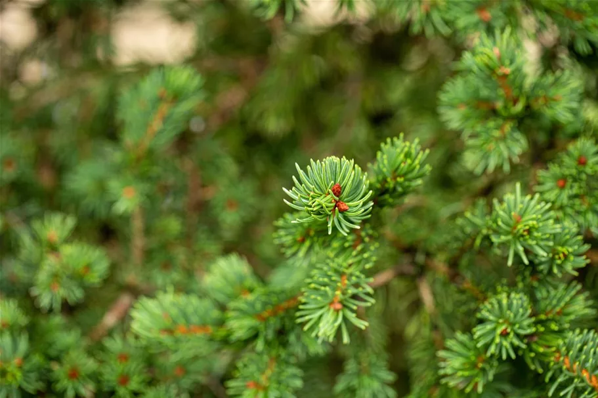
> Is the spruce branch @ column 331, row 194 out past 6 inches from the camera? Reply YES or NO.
YES
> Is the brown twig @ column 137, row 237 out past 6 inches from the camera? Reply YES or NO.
YES
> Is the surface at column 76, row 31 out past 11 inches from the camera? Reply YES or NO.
YES
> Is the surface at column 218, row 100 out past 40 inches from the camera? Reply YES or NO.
NO
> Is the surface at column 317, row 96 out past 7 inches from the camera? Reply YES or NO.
YES
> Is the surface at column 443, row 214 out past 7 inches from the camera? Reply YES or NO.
YES
